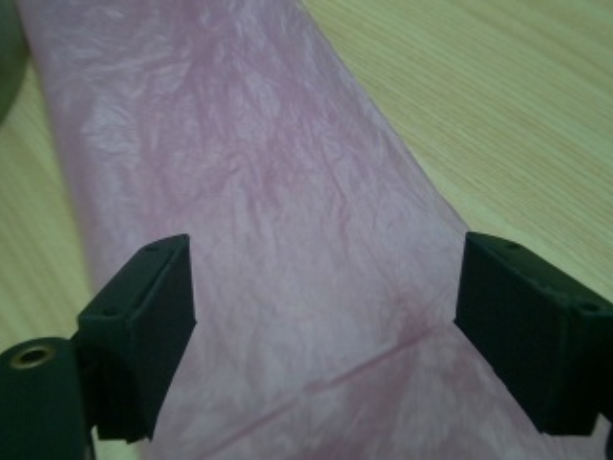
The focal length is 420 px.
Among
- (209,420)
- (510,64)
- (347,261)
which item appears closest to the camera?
(209,420)

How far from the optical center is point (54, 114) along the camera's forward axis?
15.9 cm

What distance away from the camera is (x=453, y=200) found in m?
0.144

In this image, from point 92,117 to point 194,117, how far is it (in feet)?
0.132

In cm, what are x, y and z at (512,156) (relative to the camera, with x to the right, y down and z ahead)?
(7.4, -2.7, 15.2)

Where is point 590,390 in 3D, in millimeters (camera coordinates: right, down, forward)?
(46, 26, 68)

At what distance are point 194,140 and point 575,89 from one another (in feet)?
0.491

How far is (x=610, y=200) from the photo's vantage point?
145 millimetres

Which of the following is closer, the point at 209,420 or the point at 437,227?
the point at 209,420

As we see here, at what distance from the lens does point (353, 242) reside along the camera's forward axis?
0.137m

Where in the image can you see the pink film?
(269,173)

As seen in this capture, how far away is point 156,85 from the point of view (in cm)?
16.6

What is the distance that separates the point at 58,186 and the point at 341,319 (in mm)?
110

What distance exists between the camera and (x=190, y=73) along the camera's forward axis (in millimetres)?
168

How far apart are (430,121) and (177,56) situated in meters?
0.107

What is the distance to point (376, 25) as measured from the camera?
182 millimetres

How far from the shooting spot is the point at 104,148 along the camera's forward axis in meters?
0.152

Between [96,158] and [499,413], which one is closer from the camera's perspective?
[499,413]
